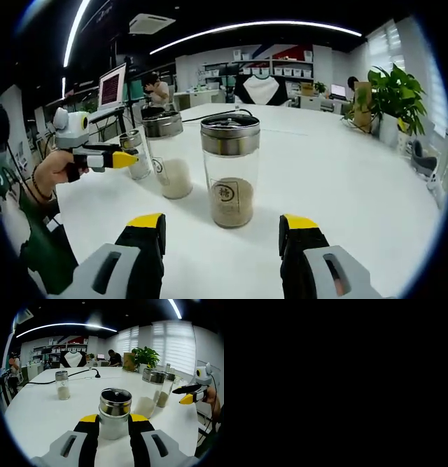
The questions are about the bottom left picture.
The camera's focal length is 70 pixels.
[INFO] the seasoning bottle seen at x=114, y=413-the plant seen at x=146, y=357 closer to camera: seasoning bottle
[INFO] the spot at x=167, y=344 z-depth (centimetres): 167
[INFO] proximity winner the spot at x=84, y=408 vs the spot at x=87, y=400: spot at x=84, y=408
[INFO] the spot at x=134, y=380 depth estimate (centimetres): 55
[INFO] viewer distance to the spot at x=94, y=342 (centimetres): 441
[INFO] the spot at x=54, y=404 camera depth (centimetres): 16
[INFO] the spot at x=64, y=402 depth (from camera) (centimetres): 18
